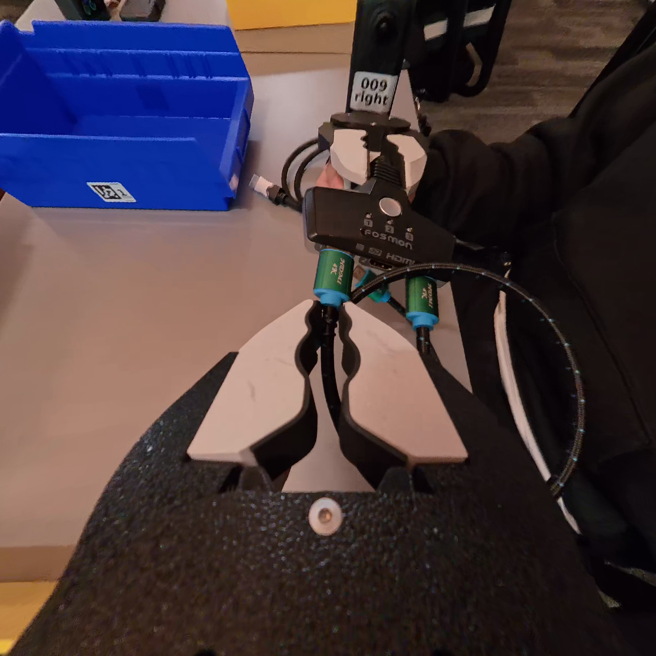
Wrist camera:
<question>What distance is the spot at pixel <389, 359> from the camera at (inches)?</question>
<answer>around 3.6 in</answer>
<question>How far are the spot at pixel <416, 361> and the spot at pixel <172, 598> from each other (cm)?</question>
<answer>around 7.7 cm</answer>
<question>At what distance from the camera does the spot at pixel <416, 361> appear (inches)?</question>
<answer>around 3.5 in</answer>
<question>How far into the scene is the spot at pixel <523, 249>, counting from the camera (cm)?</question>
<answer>around 36.4 cm</answer>
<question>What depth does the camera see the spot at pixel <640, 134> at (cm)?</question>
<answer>around 25.8 cm</answer>
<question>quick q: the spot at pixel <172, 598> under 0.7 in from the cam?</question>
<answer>no</answer>
